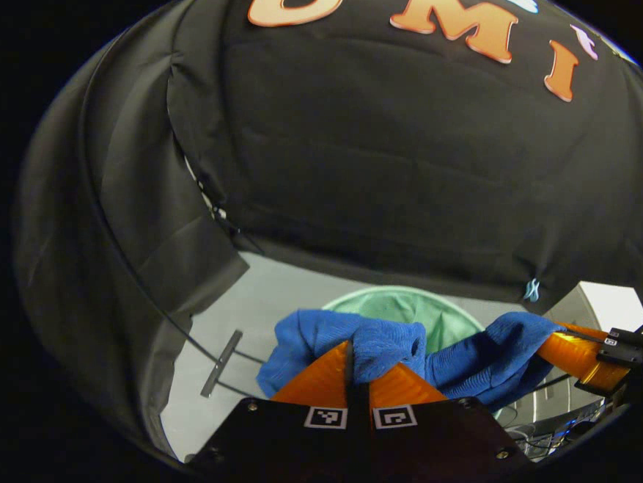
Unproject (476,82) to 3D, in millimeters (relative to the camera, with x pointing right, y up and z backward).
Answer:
(383, 481, -374)

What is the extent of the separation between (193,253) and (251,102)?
61.9 centimetres

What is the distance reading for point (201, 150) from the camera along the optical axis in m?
0.716

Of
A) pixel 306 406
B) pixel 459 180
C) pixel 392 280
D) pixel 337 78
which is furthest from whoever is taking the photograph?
pixel 392 280

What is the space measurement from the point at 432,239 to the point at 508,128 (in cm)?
53.0

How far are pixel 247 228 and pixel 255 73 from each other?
27.21 inches

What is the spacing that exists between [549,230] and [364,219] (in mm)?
702

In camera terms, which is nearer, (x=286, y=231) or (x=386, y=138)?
(x=386, y=138)

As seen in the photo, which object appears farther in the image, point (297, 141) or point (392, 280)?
point (392, 280)

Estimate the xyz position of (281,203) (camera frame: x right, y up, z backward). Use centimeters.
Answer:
(-14.8, 15.3, -83.2)

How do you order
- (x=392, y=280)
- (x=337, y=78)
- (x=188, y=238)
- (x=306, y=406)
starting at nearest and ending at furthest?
1. (x=306, y=406)
2. (x=337, y=78)
3. (x=188, y=238)
4. (x=392, y=280)

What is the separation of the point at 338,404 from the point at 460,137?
707 millimetres

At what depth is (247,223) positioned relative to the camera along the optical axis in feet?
3.126

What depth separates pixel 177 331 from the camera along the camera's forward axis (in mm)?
704

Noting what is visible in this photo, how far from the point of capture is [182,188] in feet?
2.318

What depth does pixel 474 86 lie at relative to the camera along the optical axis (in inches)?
15.22

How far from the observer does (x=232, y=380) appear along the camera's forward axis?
2.044ft

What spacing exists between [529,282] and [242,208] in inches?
50.50

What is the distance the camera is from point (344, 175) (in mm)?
692

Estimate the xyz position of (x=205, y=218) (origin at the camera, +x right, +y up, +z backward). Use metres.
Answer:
(-0.444, 0.095, -0.812)

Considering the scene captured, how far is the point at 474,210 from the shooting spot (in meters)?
0.667

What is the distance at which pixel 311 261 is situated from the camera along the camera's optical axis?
1.013 metres

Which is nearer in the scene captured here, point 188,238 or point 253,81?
point 253,81
